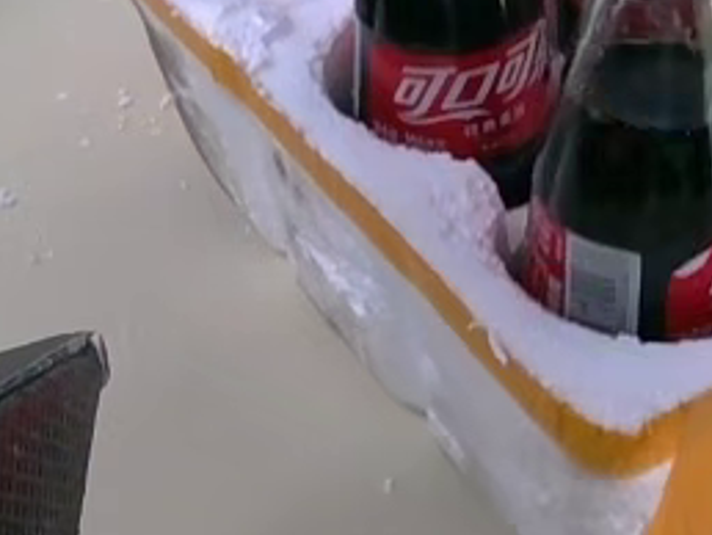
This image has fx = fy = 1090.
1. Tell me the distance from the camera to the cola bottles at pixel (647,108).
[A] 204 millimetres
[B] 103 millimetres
[A] 204 millimetres
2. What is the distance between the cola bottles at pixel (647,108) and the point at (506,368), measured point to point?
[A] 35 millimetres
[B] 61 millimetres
[B] 61 millimetres
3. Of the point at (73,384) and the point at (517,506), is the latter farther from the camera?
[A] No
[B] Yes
[B] Yes
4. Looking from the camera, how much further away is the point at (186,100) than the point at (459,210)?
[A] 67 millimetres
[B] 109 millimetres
[B] 109 millimetres
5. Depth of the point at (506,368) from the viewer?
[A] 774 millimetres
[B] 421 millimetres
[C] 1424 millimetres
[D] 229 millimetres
[D] 229 millimetres
